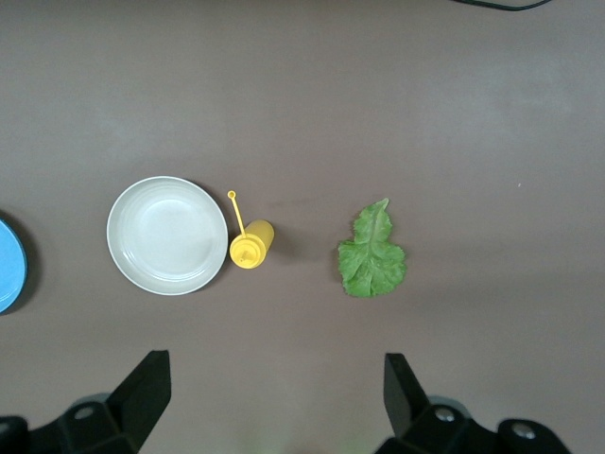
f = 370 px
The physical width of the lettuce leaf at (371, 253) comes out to 9.7 cm.
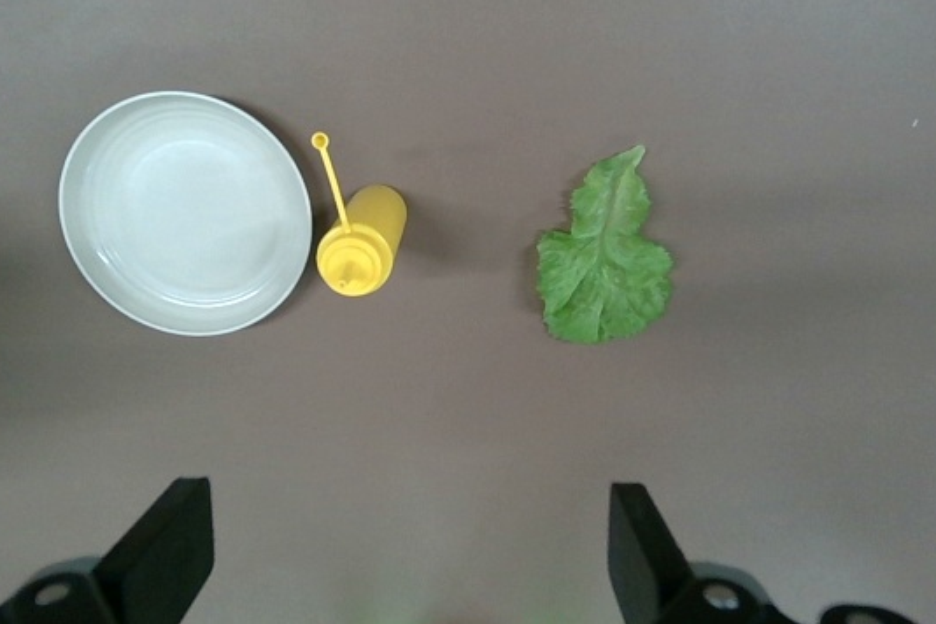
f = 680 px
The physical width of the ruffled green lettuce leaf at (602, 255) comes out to 9.3 cm.
